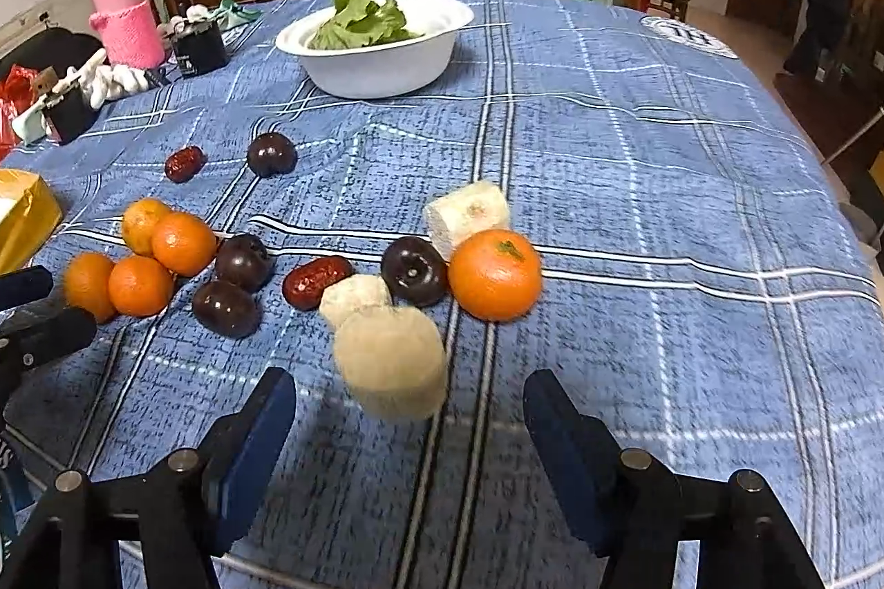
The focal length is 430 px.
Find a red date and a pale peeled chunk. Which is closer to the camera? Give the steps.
Red date: pixel (316, 280), depth ≈ 17.1 cm
Pale peeled chunk: pixel (391, 361), depth ≈ 12.5 cm
Depths: 12.5 < 17.1
Answer: pale peeled chunk
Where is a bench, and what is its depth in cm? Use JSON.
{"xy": [638, 175], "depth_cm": 20.8}
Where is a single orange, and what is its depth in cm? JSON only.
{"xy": [494, 274], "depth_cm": 14.9}
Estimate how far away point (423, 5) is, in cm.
30.5
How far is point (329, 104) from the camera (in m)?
0.30
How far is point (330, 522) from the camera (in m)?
0.12
